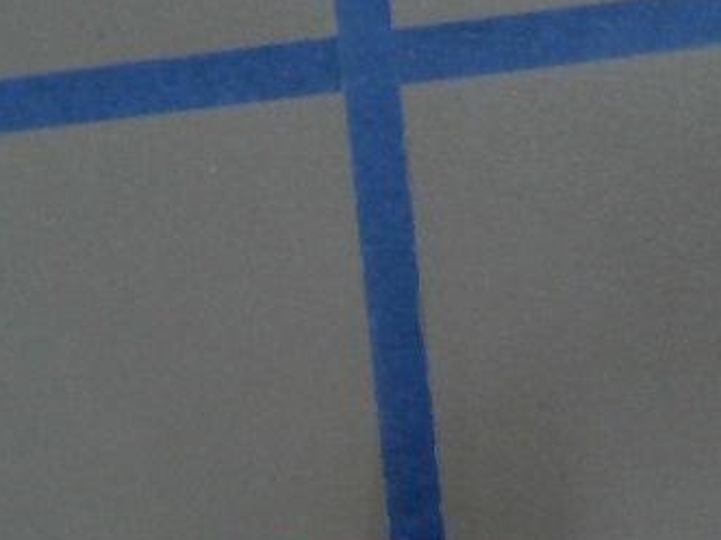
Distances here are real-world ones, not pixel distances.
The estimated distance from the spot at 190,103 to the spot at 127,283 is 35 millimeters.
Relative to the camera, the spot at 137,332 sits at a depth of 185 millimeters.
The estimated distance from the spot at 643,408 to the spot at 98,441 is 99 millimeters.
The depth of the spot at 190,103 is 183 millimeters.
